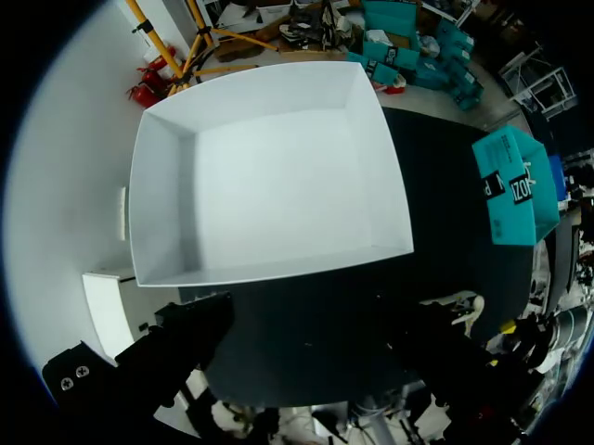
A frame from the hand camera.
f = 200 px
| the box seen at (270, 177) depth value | 13.7 inches |
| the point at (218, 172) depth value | 13.7 inches |
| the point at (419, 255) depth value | 13.7 inches |
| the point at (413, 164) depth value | 14.0 inches |
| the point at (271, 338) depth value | 13.3 inches |
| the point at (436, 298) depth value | 13.5 inches |
